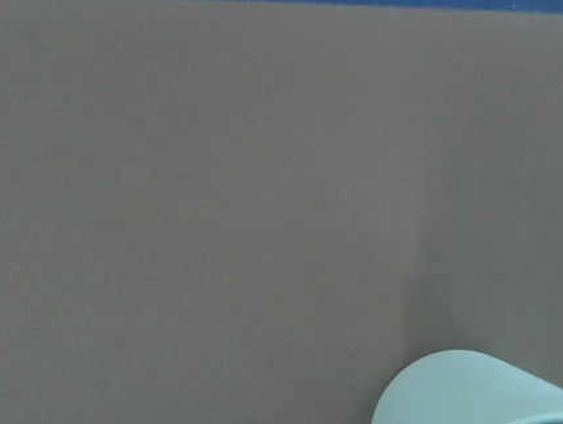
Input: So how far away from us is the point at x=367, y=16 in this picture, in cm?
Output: Its depth is about 19.8 centimetres.
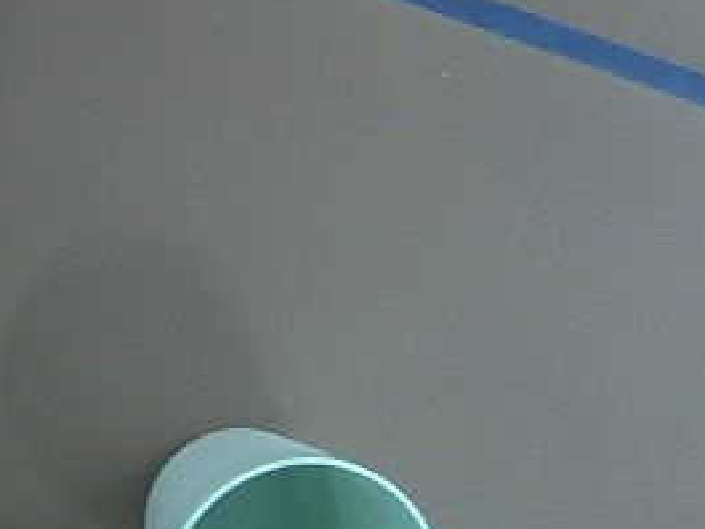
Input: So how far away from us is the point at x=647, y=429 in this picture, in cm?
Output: Its depth is about 42.4 centimetres.
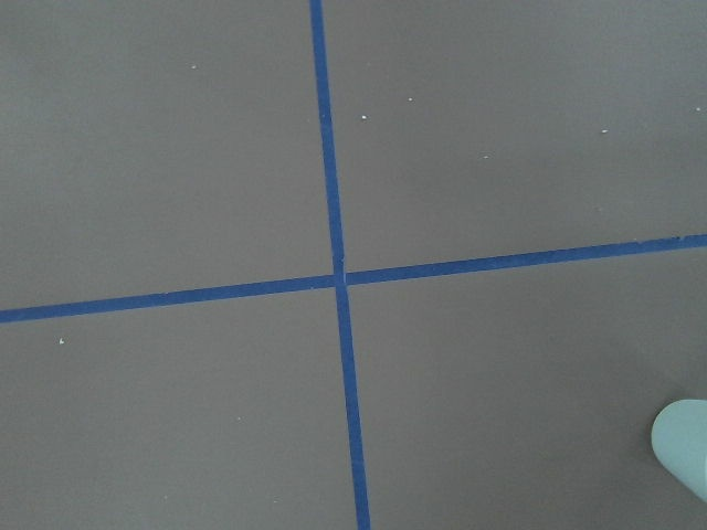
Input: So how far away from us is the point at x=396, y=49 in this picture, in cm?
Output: Its depth is about 41.2 centimetres.
